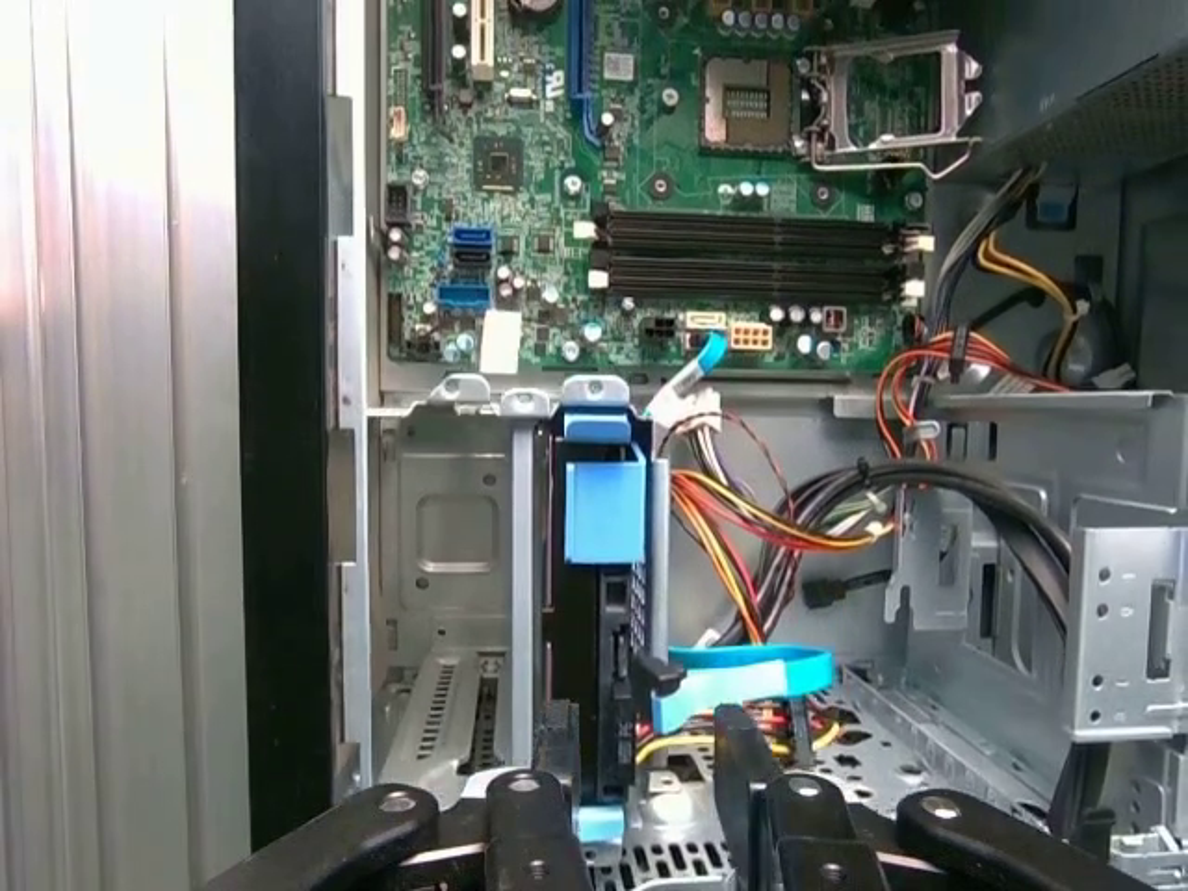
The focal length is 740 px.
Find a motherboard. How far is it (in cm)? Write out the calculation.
Pixel: (607, 195)
Edge pixels: (385, 187), (923, 187)
Span in the image = 923 - 385 = 538 px
Real span ≈ 24.4 cm
Distance = focal length · real span / span in the image = 740 · 24.4 / 538 = 33.6 cm
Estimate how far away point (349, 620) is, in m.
0.177
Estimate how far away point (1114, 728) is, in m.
0.205
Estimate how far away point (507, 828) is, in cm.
9.6
